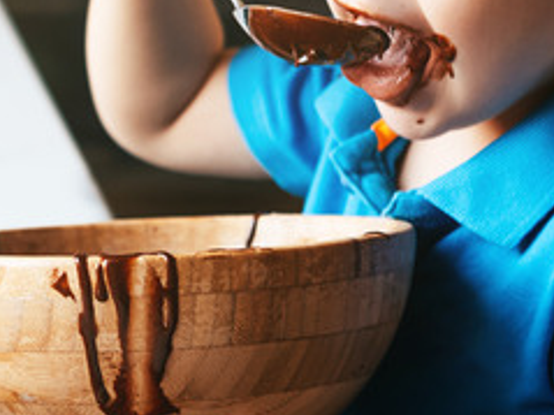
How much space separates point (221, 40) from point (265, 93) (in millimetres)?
60

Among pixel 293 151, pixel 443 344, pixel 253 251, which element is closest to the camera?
pixel 253 251

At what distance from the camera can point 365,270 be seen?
77 cm

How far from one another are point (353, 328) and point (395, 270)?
0.13 ft

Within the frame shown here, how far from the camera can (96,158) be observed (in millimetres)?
2517

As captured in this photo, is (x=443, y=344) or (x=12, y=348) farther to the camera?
(x=443, y=344)

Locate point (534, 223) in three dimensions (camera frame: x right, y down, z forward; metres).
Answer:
(0.14, 0.01, 0.92)

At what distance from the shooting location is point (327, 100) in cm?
111

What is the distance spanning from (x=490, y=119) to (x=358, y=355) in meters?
0.26

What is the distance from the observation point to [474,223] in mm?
933

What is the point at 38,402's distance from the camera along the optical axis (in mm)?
749

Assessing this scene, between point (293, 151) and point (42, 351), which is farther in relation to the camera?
point (293, 151)

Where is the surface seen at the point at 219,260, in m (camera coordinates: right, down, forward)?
(-0.02, 0.02, 0.72)

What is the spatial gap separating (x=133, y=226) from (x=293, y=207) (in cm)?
140

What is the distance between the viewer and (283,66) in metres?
1.18

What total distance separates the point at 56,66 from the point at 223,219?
163 cm

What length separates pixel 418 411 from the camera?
950mm

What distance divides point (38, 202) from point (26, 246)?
12.4 inches

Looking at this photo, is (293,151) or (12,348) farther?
(293,151)

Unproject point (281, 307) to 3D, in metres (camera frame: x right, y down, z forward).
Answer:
(0.00, 0.04, 0.74)

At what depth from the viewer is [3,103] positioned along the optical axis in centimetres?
137

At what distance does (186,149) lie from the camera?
3.99ft

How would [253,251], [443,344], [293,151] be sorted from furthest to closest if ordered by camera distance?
[293,151] > [443,344] > [253,251]
